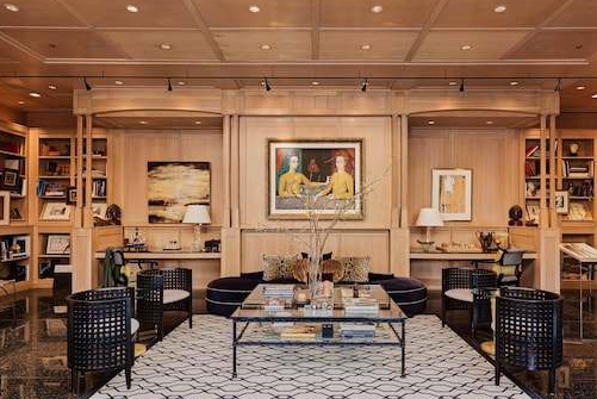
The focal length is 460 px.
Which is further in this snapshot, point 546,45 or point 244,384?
point 546,45

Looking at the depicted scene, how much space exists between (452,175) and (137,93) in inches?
217

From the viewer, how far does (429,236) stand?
7.94 meters

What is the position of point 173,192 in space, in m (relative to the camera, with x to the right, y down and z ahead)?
(-2.26, -0.13, 8.42)

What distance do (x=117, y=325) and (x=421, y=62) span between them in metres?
4.70

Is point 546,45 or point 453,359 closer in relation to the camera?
point 453,359

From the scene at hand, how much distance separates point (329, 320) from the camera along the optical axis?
3953mm

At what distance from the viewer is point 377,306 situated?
4.13 m

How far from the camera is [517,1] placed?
13.9 ft

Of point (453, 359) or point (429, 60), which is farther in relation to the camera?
point (429, 60)

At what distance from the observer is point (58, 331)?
5.49 m

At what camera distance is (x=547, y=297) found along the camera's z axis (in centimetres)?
397

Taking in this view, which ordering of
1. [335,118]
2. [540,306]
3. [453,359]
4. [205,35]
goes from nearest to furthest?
[540,306]
[453,359]
[205,35]
[335,118]

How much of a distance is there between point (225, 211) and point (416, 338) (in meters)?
3.62

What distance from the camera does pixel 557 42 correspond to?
17.1 ft

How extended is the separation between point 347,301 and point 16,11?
4298 millimetres

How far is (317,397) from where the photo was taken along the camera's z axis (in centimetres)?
340

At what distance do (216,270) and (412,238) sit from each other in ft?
11.9

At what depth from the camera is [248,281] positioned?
647 centimetres

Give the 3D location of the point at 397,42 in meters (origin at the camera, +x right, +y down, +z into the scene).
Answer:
(1.15, -1.81, 5.31)

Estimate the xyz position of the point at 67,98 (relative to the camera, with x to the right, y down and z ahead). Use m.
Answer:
(-3.89, -1.70, 7.94)

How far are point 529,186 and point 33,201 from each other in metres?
9.24

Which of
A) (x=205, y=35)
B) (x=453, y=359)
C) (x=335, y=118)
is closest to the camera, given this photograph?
(x=453, y=359)
